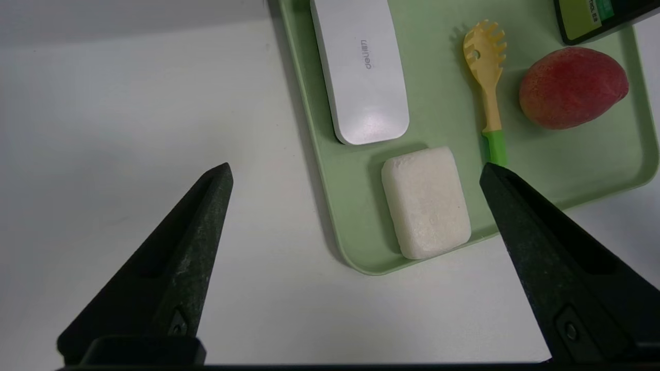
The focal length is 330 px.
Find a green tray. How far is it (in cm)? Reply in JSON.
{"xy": [590, 161], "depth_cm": 35.1}
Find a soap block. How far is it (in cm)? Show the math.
Position in the image: (425, 196)
Edges: (413, 152), (440, 254)
Span in the image = sqrt((440 - 413)**2 + (254 - 152)**2) = 106 px
Real span ~ 8.6 cm
Depth = focal length * real span / span in the image = 330 * 8.6 / 106 = 26.8 cm
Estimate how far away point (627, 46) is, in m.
0.368
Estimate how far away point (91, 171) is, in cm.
23.6
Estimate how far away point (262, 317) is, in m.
0.261
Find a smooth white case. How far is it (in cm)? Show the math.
Position in the image: (353, 26)
Edges: (324, 75), (400, 60)
Span in the image = sqrt((400 - 324)**2 + (75 - 60)**2) = 77 px
Real span ~ 6.3 cm
Depth = focal length * real span / span in the image = 330 * 6.3 / 77 = 27.0 cm
